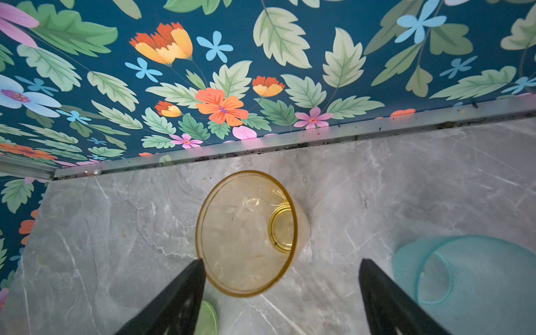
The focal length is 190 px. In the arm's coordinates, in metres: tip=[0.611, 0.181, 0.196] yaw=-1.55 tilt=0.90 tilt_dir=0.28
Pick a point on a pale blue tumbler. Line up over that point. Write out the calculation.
Pale blue tumbler: at (490, 305)
Going straight down, the gripper lands at: (318, 253)
Gap right in the picture ~ 0.165 m
Gap up in the picture ~ -0.045 m
Picture right, in the arm's axes = (cos(yaw), sin(yaw)) = (cos(-1.55), sin(-1.55)) = (0.021, -1.000)
Picture up, in the arm's axes = (-sin(yaw), cos(yaw)) = (1.000, 0.021)
Move = gap right * picture right + gap up * picture up = 0.165 * (0.021, -1.000) + (-0.045) * (1.000, 0.021) = (-0.042, -0.166) m
New position = tip + move = (0.611, 0.181) + (-0.042, -0.166) = (0.569, 0.015) m
Length of the move = sqrt((-0.042)**2 + (-0.166)**2) = 0.171 m
Already lined up (within 0.02 m)? 0.171 >= 0.02, so no
